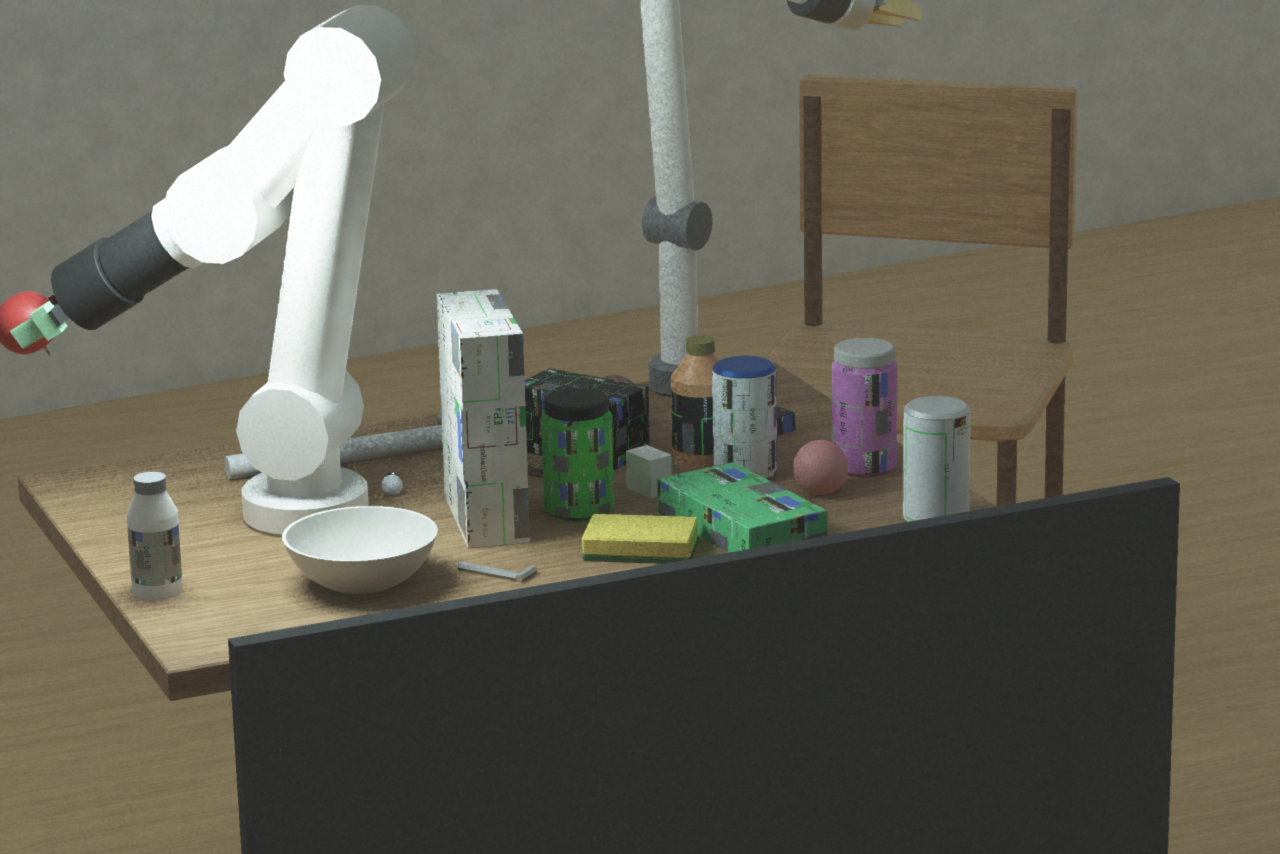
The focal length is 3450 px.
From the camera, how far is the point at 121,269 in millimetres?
3444

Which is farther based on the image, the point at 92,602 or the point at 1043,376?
the point at 92,602

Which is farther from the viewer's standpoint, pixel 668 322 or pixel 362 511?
pixel 668 322

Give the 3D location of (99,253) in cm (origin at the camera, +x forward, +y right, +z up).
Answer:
(345.8, -54.1, 17.4)

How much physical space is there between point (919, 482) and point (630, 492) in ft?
1.045

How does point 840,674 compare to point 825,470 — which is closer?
point 840,674

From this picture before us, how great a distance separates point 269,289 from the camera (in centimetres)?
661.6

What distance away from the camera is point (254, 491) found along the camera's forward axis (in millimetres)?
3489

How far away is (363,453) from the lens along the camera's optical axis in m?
3.664

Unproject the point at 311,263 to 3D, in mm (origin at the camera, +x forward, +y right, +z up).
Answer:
(3385, -322, 160)

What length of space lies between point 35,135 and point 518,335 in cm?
313.6

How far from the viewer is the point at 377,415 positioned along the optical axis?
640.5 centimetres

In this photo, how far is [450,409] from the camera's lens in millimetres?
3463

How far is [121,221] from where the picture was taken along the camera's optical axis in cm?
643.3

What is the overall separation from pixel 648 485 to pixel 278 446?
1.266ft

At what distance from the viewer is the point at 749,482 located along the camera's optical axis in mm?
3477

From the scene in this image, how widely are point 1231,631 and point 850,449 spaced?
1.904 metres
